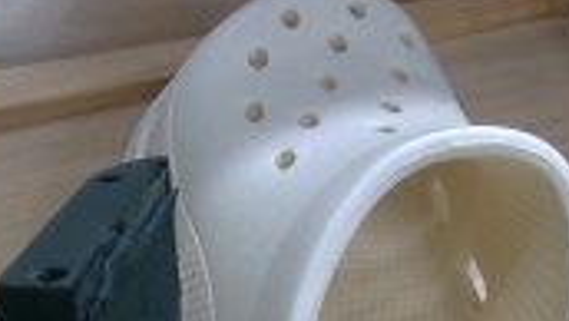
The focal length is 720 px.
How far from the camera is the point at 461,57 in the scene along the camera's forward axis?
1.155 feet

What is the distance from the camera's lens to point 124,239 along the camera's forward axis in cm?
8.6

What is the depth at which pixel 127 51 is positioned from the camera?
290 mm

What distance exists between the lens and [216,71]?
0.202 m

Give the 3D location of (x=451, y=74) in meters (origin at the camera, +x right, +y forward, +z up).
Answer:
(0.079, 0.340, 0.040)

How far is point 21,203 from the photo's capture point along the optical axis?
237 mm

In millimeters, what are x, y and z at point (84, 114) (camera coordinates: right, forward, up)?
(-73, 271, 16)

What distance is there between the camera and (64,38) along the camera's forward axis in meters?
0.291

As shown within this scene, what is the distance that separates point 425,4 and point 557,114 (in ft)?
0.281

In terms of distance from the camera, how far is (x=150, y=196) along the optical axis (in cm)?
9.7

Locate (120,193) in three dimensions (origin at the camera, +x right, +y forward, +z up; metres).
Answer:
(-0.021, 0.096, -0.005)

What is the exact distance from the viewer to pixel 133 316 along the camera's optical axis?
0.287ft

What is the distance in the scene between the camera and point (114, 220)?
0.288 ft
